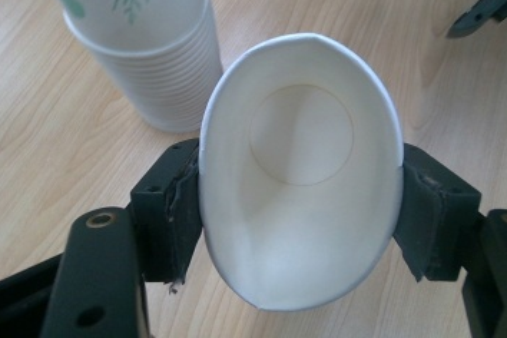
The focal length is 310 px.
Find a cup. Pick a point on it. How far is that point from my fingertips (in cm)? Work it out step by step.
Where the fingertips would meet: at (299, 171), depth ≈ 11.2 cm
Cup: at (301, 174), depth ≈ 15.3 cm
Ahead = object depth − fingertip depth = 15.3 − 11.2 = 4.1 cm
Right of the fingertips ≈ 0.4 cm
Down from the fingertips ≈ 0.2 cm
Distance = √(ahead² + right² + down²) = √(4.1² + 0.4² + 0.2²) = 4.1 cm
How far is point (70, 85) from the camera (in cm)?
24.8
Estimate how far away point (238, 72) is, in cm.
9.1
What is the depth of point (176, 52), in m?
0.155
